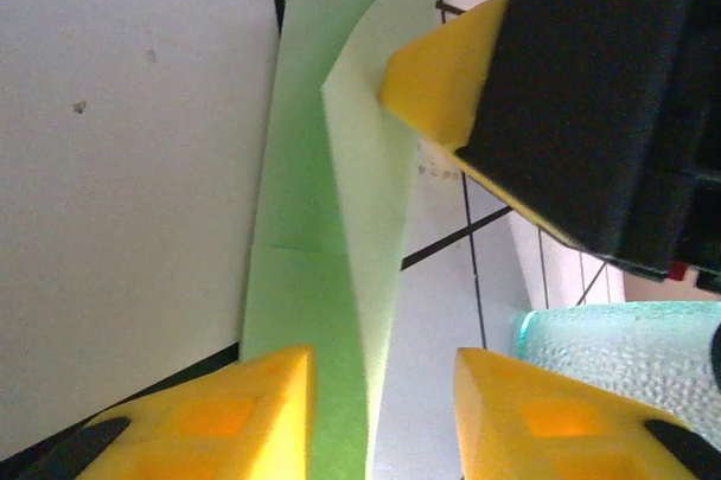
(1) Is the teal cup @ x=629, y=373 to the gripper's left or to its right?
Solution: right
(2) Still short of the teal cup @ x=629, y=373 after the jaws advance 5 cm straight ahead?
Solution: yes
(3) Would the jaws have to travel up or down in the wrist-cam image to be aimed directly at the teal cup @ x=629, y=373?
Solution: down
